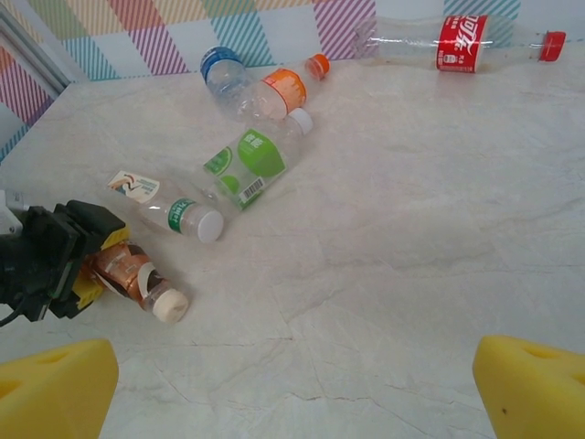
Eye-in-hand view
I'm wondering how far the spot at pixel column 356, row 423 is from the copper-labelled bottle located at column 135, row 273. Report lengths in mm. Number only.
248
Judge whether the copper-labelled bottle located at column 135, row 273 lies more than 900 millimeters away from the camera. (Y/N)
N
Is the spot at pixel column 263, row 32 farther from the camera than the spot at pixel column 356, row 423? (Y/N)
Y
What's the additional depth of the spot at pixel column 107, row 62 compared with the spot at pixel column 232, row 348 in mm? Number only.
373
How far apart are the spot at pixel column 107, row 62 and the spot at pixel column 443, row 363 in real space, point to point in mm? Number only.
775
Which is more close to camera, the spot at pixel column 43, row 389 or the spot at pixel column 443, row 363?
spot at pixel column 43, row 389
Estimate the camera's range to the spot at pixel column 379, row 189. Report lengths in mm. Number only.
394
